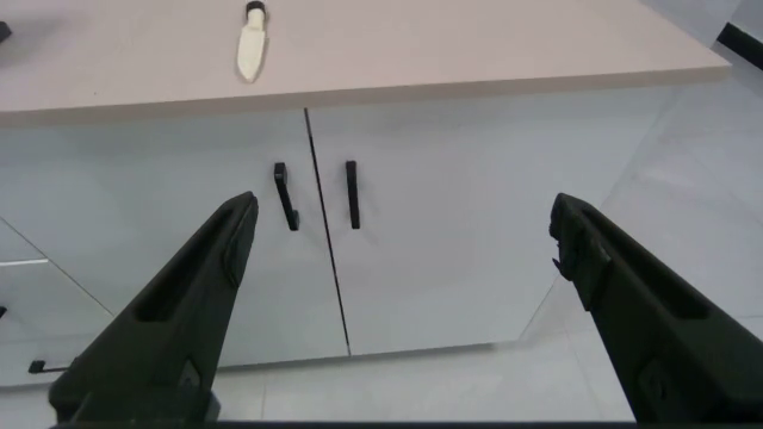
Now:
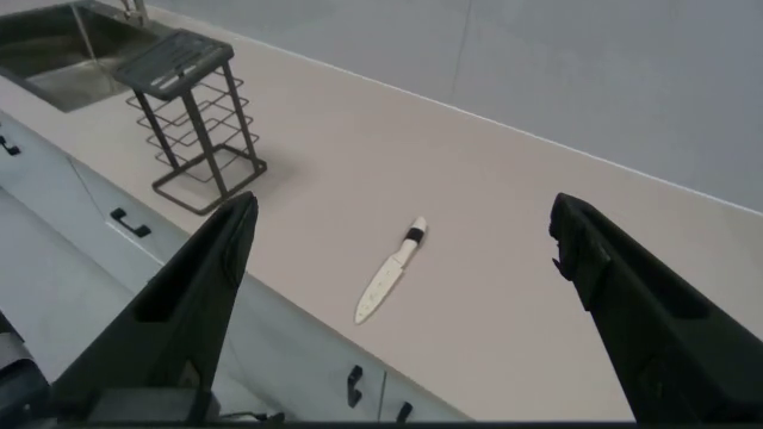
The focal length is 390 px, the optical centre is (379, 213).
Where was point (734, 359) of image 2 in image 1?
on the gripper
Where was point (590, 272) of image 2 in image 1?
on the gripper
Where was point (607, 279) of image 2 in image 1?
on the gripper
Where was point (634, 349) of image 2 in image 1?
on the gripper
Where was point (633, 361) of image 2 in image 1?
on the gripper
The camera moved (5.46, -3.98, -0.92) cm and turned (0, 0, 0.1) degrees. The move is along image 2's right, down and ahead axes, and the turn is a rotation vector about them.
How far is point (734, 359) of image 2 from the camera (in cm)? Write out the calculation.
Match in image 1: it moves with the camera, so can't triangulate
Depth ≈ 6.6 cm
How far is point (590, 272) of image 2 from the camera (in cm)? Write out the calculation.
Match in image 1: it moves with the camera, so can't triangulate
Depth ≈ 10.1 cm
